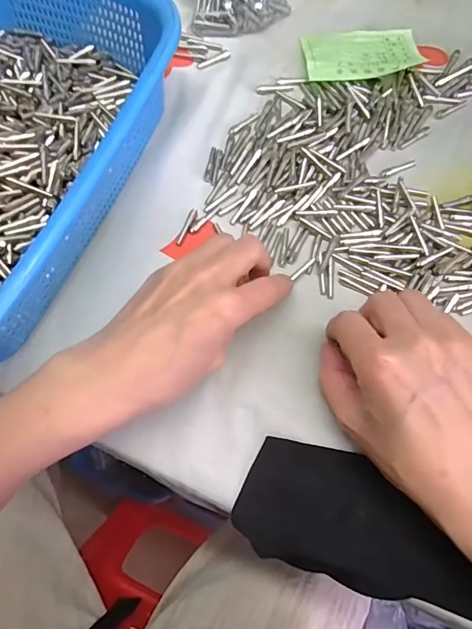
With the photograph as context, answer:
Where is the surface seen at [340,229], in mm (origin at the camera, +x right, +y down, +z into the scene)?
(73, -59, 309)

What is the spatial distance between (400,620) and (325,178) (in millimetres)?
639

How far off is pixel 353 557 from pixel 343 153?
26.7 cm

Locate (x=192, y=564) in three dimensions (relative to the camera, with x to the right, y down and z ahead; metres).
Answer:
(-0.049, 0.279, 0.494)

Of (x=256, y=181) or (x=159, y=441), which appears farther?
(x=256, y=181)

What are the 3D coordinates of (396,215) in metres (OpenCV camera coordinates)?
(0.111, -0.069, 0.309)

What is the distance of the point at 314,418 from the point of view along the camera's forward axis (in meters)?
0.266

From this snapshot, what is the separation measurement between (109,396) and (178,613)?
0.333m

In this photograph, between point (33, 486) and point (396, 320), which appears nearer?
point (396, 320)

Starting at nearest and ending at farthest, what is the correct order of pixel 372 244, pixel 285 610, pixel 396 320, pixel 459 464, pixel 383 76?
1. pixel 459 464
2. pixel 396 320
3. pixel 372 244
4. pixel 383 76
5. pixel 285 610

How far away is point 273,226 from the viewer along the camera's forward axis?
311 mm

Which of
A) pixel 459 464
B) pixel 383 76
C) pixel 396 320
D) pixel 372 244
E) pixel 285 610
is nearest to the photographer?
pixel 459 464

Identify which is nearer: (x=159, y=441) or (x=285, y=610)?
(x=159, y=441)

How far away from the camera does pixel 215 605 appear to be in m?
0.426

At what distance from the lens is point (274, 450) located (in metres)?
0.261

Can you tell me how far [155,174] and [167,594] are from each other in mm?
432

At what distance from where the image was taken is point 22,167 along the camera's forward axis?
0.291m

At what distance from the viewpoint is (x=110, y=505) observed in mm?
944

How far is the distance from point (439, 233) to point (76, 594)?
0.471 m

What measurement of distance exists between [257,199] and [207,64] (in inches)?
5.27

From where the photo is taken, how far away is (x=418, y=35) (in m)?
0.367

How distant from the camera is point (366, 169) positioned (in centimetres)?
32.5

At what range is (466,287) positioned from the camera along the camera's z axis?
0.961 feet
